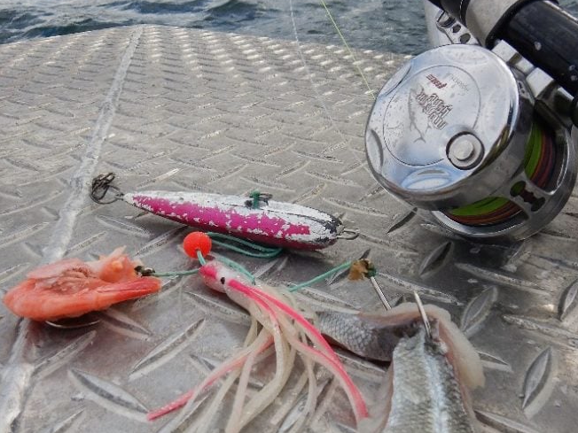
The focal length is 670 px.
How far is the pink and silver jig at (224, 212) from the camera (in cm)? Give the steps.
Edges: (94, 179), (352, 239)
Real size ≈ 13.6 cm
Size in the image = √((352 - 94)² + (239 - 179)²) = 265 px
Distance from the camera = focal length × real size / size in the image = 670 × 13.6 / 265 = 34.4 cm
